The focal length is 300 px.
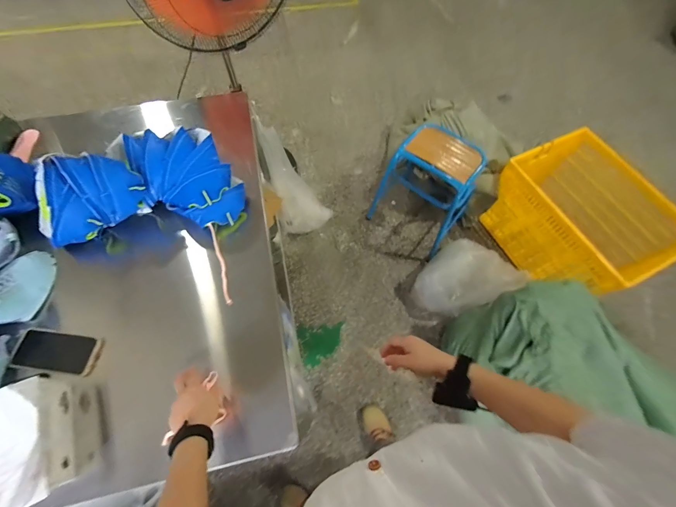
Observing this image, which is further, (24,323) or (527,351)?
(527,351)

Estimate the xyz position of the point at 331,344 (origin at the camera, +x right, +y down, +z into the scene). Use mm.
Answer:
(-30, 422, 1389)

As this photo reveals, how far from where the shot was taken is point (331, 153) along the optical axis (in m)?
1.873

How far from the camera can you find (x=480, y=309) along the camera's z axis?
1.205 meters

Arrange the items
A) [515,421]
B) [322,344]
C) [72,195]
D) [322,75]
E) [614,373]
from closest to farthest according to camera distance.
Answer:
[515,421]
[72,195]
[614,373]
[322,344]
[322,75]

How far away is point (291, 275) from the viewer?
151.4cm

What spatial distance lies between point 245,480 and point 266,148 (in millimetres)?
1321

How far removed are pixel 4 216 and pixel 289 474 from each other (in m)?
1.221

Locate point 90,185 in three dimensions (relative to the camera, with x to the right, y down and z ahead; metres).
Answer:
(-0.531, -0.145, 0.644)

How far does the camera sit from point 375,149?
1900mm

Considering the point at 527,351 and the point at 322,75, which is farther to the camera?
the point at 322,75

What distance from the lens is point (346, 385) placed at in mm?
1316

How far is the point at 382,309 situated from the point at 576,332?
0.743m

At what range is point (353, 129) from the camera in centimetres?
199.0

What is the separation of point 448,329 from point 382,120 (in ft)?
4.635

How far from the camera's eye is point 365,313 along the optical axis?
1.449 metres

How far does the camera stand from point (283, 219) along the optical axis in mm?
1542

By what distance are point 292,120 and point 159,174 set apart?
4.888 feet

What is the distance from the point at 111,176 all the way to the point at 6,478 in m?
0.549

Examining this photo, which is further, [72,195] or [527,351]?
[527,351]

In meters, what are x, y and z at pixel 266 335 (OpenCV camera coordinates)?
(-0.244, 0.279, 1.022)

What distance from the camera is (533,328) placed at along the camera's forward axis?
3.260ft

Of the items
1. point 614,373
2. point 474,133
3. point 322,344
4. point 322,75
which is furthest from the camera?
point 322,75
